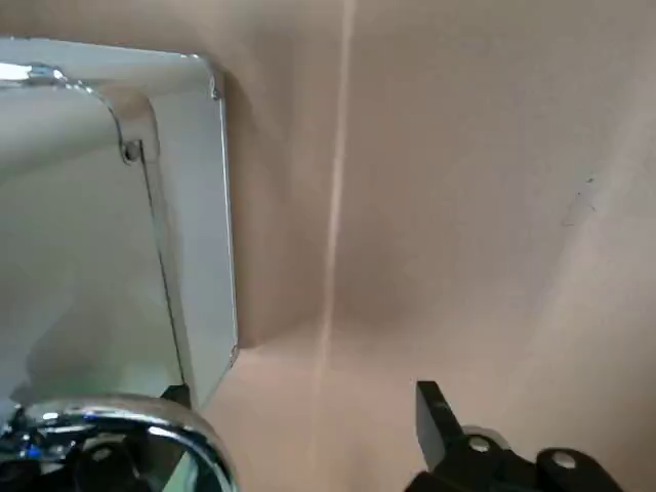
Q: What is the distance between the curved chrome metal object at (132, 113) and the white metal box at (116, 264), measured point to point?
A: The Euclidean distance from the curved chrome metal object at (132, 113) to the white metal box at (116, 264) measures 0.064 metres.
